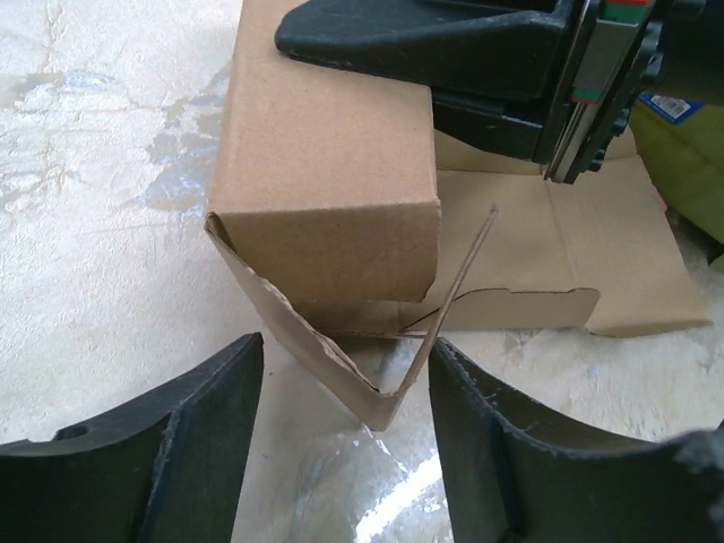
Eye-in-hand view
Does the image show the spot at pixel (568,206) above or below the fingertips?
Above
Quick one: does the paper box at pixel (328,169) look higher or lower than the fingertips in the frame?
Higher
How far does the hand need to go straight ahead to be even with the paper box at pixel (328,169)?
About 1.1 centimeters
